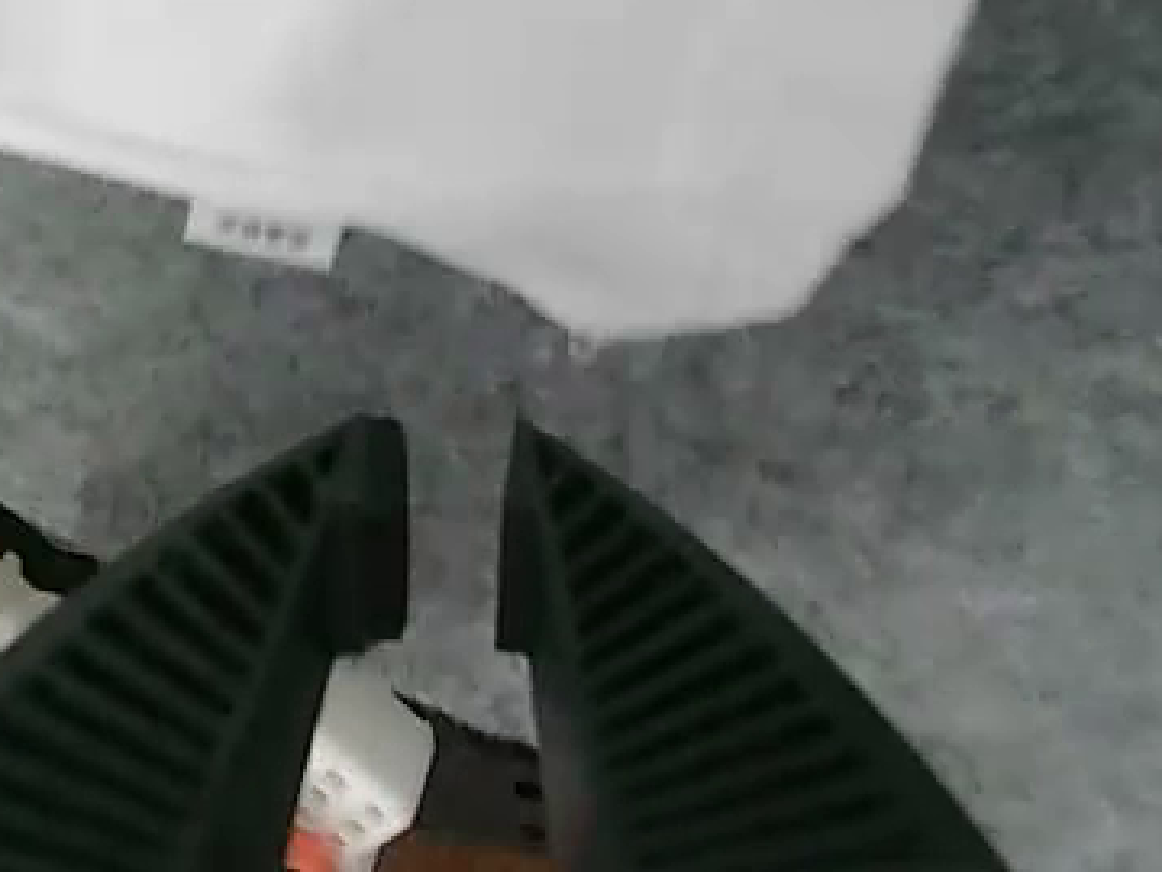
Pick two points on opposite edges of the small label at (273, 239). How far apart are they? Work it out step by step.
True size ≈ 1.8 cm
Endpoints: (188, 223), (337, 251)
Size in the image = √((337 − 188)² + (251 − 223)²) = 152 px
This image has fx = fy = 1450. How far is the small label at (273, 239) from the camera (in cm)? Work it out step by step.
Depth = focal length × true size / size in the image = 1450 × 1.8 / 152 = 17.2 cm
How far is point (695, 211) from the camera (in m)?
0.15
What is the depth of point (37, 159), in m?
0.17
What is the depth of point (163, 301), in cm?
17.8
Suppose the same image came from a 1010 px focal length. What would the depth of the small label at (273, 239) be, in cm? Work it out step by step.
Depth = focal length × true size / size in the image = 1010 × 1.8 / 152 = 12.0 cm
